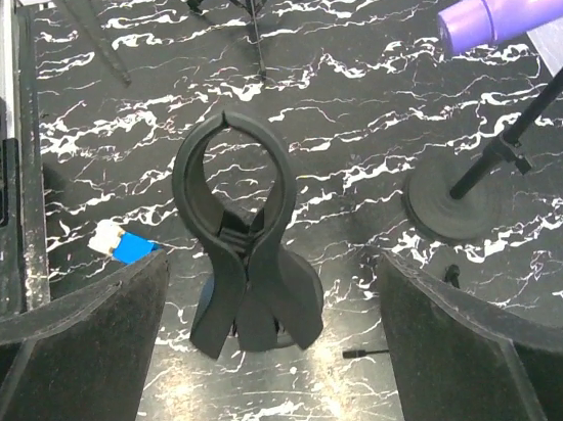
Operator: Estimate the real-world distance between pixel (x=320, y=179) and pixel (x=402, y=98).
Options: 6.5 inches | 13.0 inches
Robot: 6.5 inches
Operator: What distance separates pixel (x=207, y=313) from pixel (x=186, y=34)?
Options: 21.3 inches | 9.9 inches
Robot: 21.3 inches
Operator: Say the depth of pixel (x=545, y=235).
Options: 52.6 inches | 18.9 inches | 31.5 inches | 87.7 inches
Robot: 18.9 inches
Operator: How far is pixel (x=286, y=288) from where the picture was taken?
Options: 12.8 inches | 27.0 inches | 57.2 inches | 6.0 inches
Robot: 6.0 inches
Operator: For this image, determine the depth of pixel (x=320, y=179).
Options: 11.0 inches | 6.1 inches | 20.0 inches | 36.3 inches
Robot: 20.0 inches
